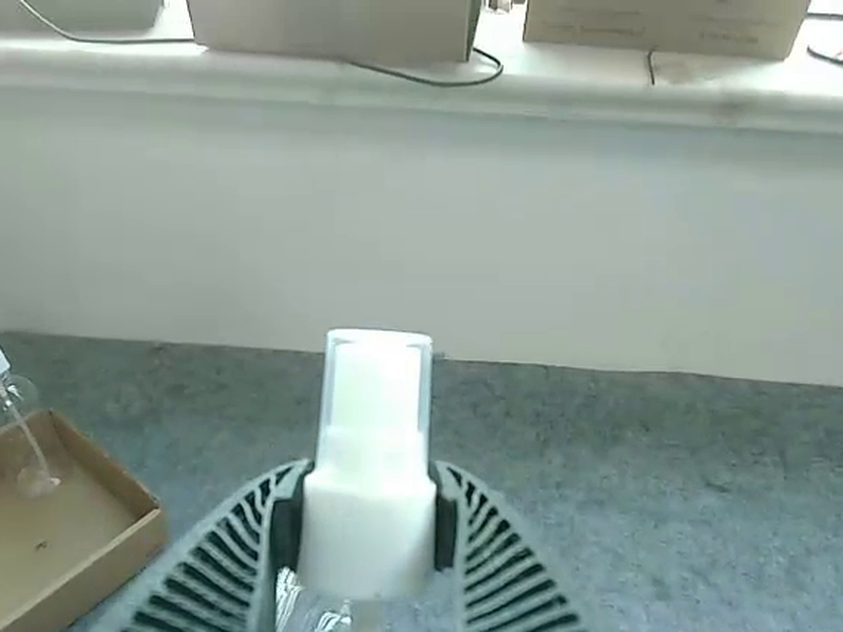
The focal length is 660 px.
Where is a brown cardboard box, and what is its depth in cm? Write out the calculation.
Location: (400, 33)
Edges: (195, 32), (473, 32)
Span in pixels = 473 − 195 = 278 px
Physical span ≈ 17.2 cm
Distance = focal length × physical span ÷ span in pixels = 660 × 17.2 ÷ 278 = 40.8 cm
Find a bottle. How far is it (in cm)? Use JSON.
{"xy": [6, 397], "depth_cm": 43.6}
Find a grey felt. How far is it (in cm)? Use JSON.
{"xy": [688, 498], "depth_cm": 48.9}
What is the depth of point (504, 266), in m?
0.540
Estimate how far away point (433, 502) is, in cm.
12.0
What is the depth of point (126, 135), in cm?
48.8
